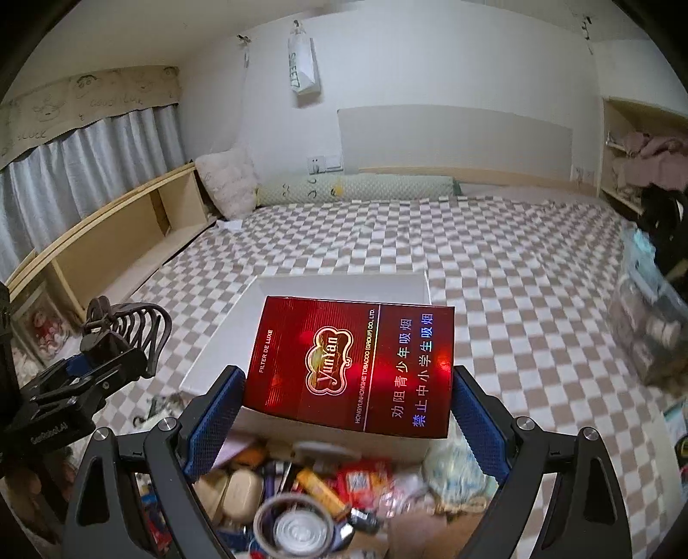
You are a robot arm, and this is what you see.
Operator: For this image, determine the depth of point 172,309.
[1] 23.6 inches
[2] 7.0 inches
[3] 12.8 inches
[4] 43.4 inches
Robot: [1] 23.6 inches
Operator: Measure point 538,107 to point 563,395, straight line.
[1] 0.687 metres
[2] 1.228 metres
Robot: [2] 1.228 metres
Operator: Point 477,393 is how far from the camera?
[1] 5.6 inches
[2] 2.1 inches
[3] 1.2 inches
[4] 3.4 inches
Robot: [4] 3.4 inches
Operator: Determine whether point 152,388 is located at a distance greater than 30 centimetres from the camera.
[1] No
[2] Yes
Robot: [2] Yes
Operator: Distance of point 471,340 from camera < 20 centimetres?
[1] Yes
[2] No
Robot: [2] No
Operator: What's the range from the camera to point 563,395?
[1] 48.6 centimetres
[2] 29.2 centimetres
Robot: [2] 29.2 centimetres
